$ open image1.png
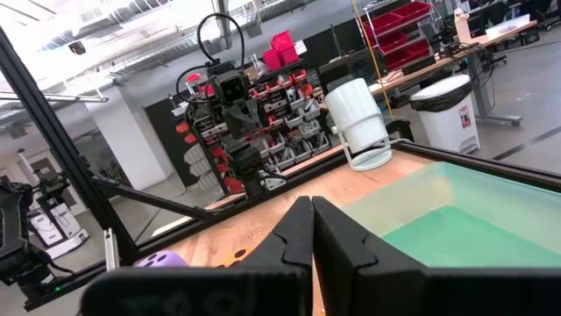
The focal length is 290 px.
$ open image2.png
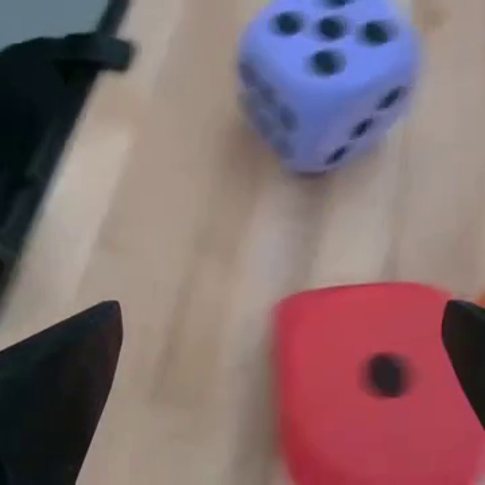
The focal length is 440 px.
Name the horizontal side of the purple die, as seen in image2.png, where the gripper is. left
